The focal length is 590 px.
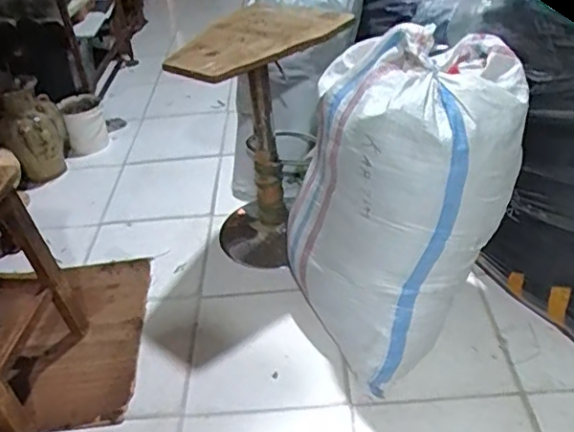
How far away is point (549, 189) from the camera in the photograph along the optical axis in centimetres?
138.2

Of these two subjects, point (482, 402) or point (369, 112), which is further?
point (482, 402)

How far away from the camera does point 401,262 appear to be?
134.6 cm

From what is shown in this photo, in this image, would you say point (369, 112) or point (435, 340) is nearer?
point (369, 112)

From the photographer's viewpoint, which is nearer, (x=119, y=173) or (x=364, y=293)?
(x=364, y=293)

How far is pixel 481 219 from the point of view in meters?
1.281

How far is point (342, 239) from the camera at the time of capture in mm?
1423

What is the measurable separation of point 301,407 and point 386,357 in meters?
0.237

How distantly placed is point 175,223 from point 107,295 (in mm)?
401

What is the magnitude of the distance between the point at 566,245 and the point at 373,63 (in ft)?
2.108

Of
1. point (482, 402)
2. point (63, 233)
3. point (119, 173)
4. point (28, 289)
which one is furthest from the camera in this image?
point (119, 173)

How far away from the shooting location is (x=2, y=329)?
1.729 metres

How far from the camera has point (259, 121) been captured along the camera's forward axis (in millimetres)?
1711

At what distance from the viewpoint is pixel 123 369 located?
1557 millimetres

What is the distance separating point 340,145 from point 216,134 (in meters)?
1.393

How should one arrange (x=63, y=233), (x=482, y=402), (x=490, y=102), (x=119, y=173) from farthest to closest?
(x=119, y=173) > (x=63, y=233) > (x=482, y=402) > (x=490, y=102)

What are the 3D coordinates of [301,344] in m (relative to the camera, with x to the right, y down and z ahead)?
(0.039, 0.338, 1.554)

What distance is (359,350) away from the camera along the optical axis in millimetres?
1443

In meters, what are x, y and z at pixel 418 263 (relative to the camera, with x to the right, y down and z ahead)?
(0.293, 0.107, 1.314)

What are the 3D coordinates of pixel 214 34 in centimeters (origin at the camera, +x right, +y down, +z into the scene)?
(-19.5, -48.8, 157.8)

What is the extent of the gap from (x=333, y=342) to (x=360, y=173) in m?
0.472

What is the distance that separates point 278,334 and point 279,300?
0.396 ft

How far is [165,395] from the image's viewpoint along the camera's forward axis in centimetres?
147.4
